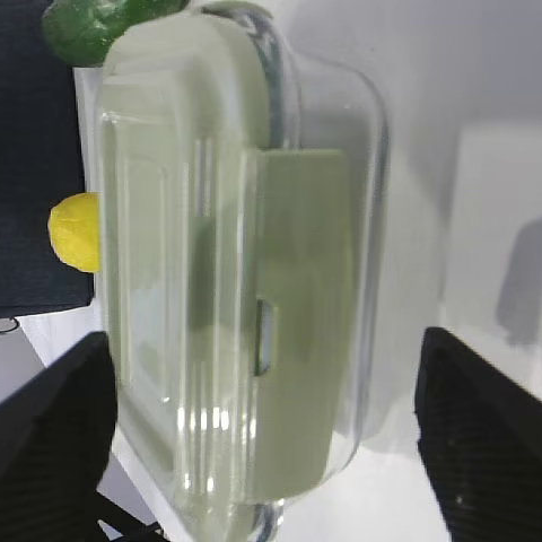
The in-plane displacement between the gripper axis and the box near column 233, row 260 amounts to one centimetre to the left and two centimetres up.
